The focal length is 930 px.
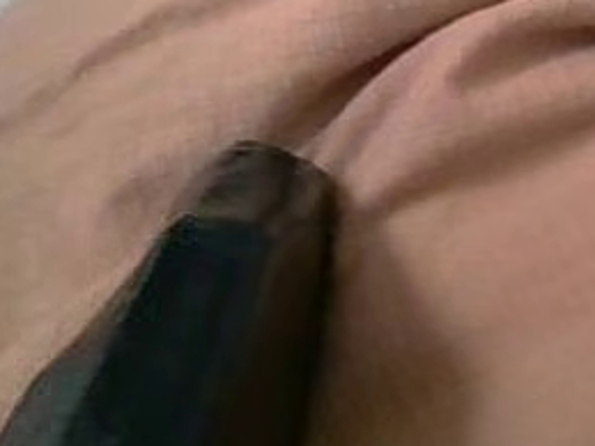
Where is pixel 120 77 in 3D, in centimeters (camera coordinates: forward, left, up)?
(11.7, 2.1, 1.8)

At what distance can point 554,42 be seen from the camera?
0.10m

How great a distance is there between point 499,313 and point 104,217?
0.05 metres

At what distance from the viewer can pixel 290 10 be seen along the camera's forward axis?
0.353 ft

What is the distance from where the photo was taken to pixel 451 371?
86 millimetres

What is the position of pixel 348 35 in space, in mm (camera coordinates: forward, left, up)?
(104, -6, 21)

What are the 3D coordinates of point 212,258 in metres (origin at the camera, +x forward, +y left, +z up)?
(0.077, 0.006, -0.003)

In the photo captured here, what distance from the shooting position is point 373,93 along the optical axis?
0.10 m

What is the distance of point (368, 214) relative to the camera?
0.10 meters

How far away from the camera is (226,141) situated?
0.10m

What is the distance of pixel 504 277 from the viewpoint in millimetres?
89

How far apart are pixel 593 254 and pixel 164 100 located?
2.09 inches

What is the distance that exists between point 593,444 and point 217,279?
1.28 inches

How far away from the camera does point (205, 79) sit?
0.360 ft

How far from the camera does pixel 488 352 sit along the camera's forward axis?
0.279ft

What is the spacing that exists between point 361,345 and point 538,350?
0.057ft
